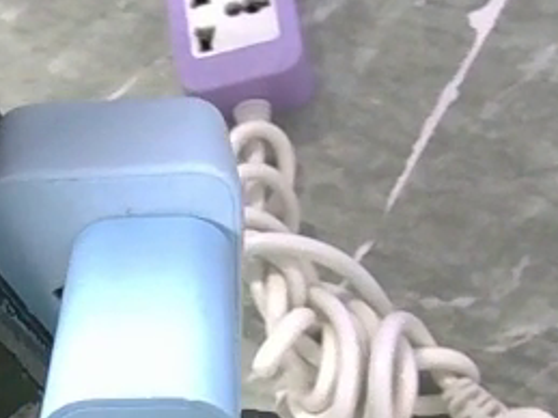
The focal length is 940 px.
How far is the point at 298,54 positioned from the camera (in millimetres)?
356

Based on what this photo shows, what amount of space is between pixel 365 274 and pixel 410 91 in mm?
86

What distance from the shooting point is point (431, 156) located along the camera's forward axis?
367 millimetres

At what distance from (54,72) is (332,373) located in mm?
192

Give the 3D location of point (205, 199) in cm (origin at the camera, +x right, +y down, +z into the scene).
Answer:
(-1.2, -0.1, 15.1)

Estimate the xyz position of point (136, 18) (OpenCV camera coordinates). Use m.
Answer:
(-0.062, -0.081, 0.409)

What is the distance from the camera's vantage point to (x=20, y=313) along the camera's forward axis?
0.151 metres

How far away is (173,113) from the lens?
16.0cm

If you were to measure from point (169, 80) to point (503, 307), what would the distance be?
163 millimetres

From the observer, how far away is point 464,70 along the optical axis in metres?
0.376

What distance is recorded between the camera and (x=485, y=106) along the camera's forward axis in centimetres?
37.0

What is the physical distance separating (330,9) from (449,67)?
0.055 meters

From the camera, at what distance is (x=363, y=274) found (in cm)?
32.8

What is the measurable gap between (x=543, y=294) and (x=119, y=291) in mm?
240

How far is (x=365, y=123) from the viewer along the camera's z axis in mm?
376

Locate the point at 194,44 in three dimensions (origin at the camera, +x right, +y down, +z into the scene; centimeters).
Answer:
(-3.3, -6.2, 36.5)

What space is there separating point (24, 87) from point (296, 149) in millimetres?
125

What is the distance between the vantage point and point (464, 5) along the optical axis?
15.18 inches
